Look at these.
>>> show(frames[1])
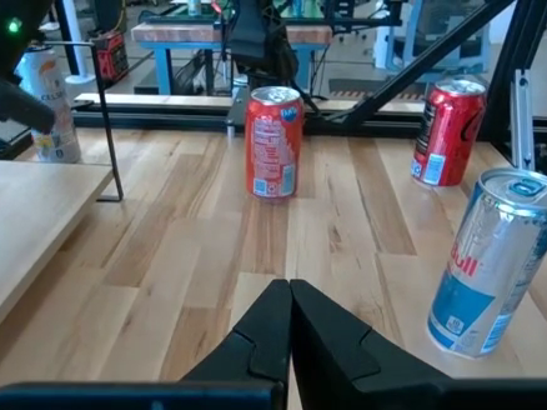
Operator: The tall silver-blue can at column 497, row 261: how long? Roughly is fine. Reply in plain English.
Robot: close to 14 centimeters
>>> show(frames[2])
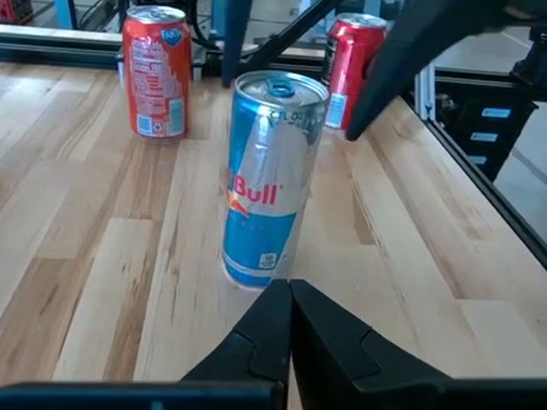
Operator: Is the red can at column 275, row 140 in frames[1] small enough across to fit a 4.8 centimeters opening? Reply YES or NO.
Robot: NO
